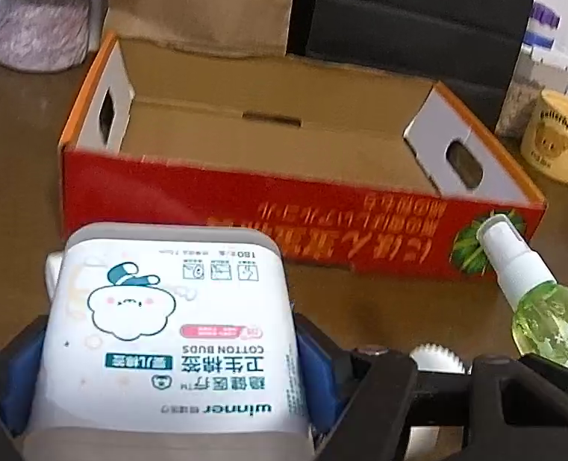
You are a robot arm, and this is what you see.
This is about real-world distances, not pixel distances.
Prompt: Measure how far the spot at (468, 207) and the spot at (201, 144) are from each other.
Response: 239 mm.

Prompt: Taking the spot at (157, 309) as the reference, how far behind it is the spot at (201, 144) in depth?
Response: 354 mm.

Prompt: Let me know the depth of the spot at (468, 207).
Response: 356 mm.

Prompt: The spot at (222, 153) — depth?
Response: 478 mm.

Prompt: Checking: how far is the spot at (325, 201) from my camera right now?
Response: 336 mm.

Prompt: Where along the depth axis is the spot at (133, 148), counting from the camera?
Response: 450 mm.

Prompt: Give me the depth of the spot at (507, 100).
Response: 645 mm.

